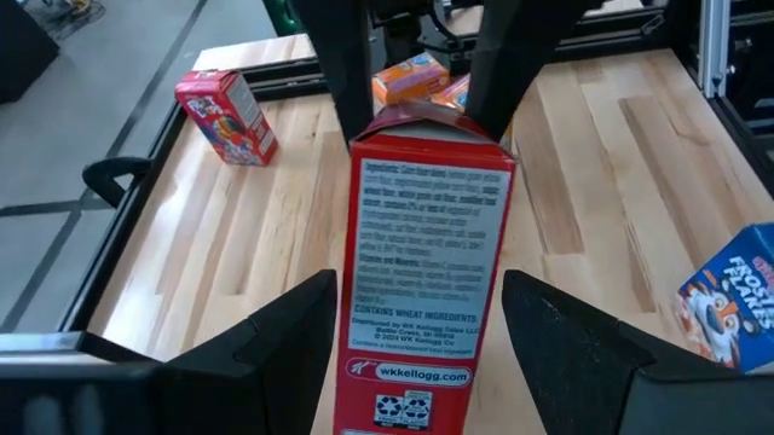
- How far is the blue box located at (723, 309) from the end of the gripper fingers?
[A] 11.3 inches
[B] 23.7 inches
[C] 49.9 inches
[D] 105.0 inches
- [A]
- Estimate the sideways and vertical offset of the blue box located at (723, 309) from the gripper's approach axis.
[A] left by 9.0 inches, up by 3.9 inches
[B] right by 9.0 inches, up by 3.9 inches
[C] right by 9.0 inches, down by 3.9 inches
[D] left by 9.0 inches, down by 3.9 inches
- [C]
